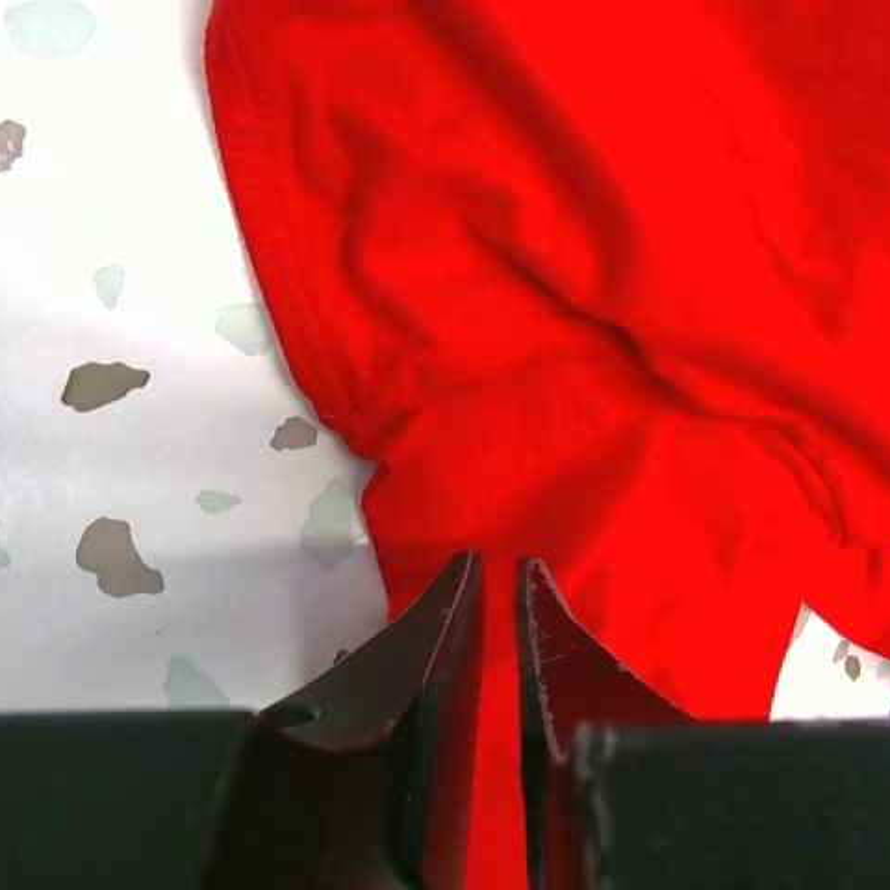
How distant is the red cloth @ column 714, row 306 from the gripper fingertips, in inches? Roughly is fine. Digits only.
3
